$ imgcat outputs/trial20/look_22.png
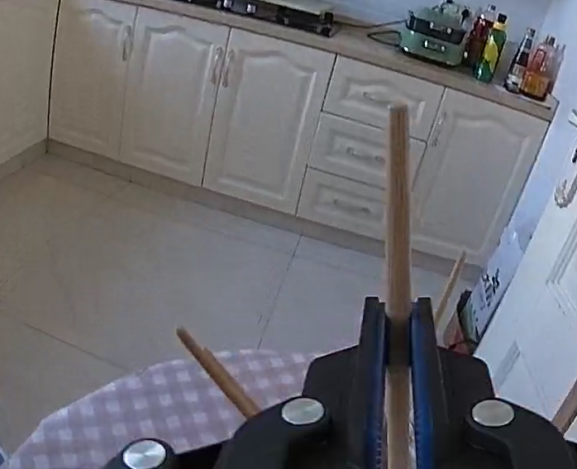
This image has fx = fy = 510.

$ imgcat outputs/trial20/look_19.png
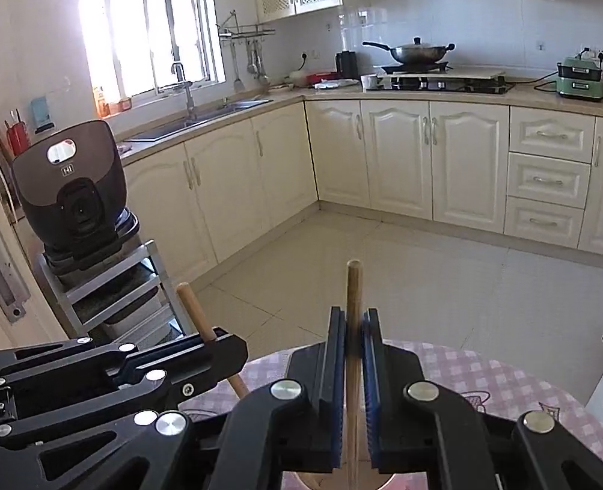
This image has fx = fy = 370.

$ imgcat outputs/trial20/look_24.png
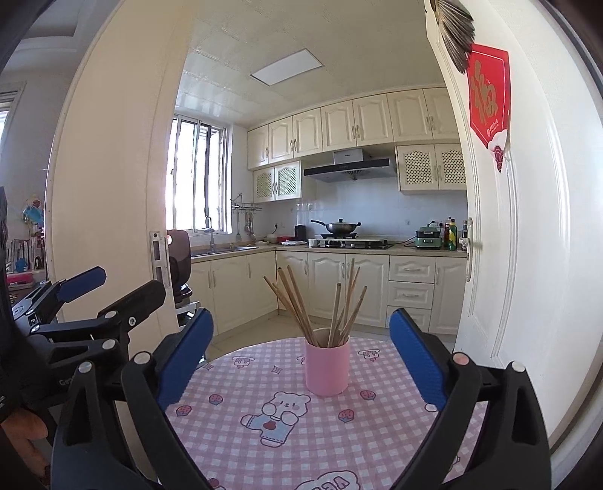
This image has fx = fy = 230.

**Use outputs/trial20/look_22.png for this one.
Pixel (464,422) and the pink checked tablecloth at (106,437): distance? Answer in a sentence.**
Pixel (464,422) and the pink checked tablecloth at (106,437) sit about 375 millimeters from each other.

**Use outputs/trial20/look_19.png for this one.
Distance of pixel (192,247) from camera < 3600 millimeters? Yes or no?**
yes

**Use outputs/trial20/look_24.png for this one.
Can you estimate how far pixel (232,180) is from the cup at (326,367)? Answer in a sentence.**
Taking depth into account, the cup at (326,367) and pixel (232,180) are 2665 millimeters apart.

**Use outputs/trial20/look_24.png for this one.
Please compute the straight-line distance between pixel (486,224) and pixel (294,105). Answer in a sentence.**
The segment joining pixel (486,224) and pixel (294,105) has a length of 2305 millimeters.

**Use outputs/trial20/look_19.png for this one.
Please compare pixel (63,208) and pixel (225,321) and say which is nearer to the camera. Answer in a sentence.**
Of pixel (63,208) and pixel (225,321), nearest the camera position is pixel (63,208).

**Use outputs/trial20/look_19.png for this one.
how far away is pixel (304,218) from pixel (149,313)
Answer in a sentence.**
As the crow flies, pixel (149,313) to pixel (304,218) is 1509 millimeters.

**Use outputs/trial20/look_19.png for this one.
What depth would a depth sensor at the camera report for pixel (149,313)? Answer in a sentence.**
The scene depth at pixel (149,313) is 969 millimeters.

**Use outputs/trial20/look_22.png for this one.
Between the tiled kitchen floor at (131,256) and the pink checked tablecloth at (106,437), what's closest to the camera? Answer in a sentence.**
Of the tiled kitchen floor at (131,256) and the pink checked tablecloth at (106,437), the one in front from the camera's view is the pink checked tablecloth.

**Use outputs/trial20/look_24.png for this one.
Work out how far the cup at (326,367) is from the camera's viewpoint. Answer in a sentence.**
The range from the camera to the cup at (326,367) is 348 millimeters.

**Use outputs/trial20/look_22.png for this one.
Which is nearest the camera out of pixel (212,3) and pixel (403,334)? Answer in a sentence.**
Of pixel (212,3) and pixel (403,334), nearest the camera position is pixel (403,334).

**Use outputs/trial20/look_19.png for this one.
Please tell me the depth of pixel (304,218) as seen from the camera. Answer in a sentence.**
Relative to the camera, pixel (304,218) sits at a depth of 2363 millimeters.

